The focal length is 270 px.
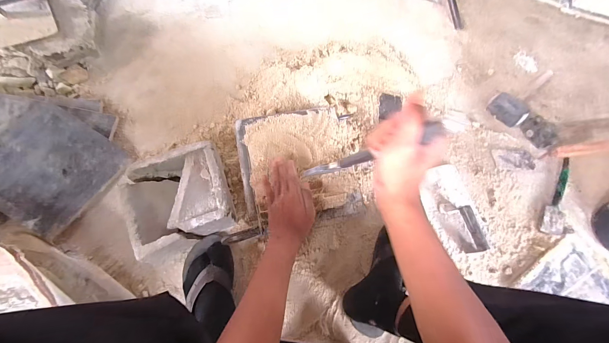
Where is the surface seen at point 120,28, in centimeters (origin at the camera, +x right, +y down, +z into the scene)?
(-57.1, -44.4, 82.7)

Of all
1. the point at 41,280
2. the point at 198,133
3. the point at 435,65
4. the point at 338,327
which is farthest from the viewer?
the point at 435,65

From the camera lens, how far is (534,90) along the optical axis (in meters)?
0.829

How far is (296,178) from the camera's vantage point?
51.6cm

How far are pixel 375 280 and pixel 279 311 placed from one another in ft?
0.743

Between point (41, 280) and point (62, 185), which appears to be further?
point (62, 185)

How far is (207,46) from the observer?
32.27 inches

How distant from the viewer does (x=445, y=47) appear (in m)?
0.870

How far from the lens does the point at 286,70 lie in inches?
28.54

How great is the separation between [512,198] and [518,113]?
0.242 metres

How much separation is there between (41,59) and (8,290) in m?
0.562

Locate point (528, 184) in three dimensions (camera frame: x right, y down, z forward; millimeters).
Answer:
(606, 36, 724)

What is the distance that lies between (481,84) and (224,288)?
93.7 cm

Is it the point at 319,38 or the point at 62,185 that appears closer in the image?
the point at 62,185

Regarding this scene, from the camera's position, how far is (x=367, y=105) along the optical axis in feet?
2.568

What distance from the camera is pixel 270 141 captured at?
0.592m

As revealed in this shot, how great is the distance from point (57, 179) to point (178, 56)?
44.9 cm

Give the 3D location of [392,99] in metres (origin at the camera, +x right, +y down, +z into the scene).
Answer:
(0.263, -0.214, 0.794)

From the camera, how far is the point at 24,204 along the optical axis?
1.934 feet

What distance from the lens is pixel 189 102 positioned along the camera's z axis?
0.752 m

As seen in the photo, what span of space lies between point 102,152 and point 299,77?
1.736 ft

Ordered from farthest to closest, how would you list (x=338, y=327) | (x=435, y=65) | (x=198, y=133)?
(x=435, y=65) → (x=198, y=133) → (x=338, y=327)

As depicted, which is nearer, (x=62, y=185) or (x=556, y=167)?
(x=62, y=185)
